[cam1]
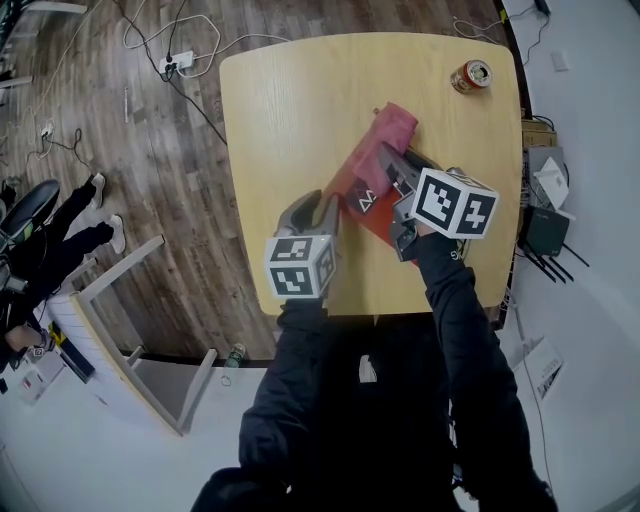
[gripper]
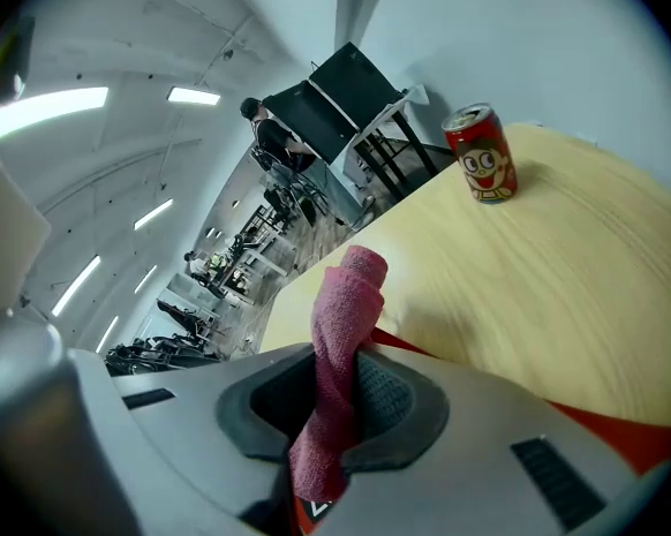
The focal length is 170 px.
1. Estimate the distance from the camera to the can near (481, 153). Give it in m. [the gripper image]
0.100
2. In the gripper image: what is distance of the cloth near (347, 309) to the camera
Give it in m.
0.077
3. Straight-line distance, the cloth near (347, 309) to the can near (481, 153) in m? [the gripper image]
0.163
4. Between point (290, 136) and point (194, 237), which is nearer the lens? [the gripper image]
point (290, 136)
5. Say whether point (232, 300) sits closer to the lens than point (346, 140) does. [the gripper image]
No
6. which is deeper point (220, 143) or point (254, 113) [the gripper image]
point (220, 143)
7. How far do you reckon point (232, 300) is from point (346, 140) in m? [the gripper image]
4.841
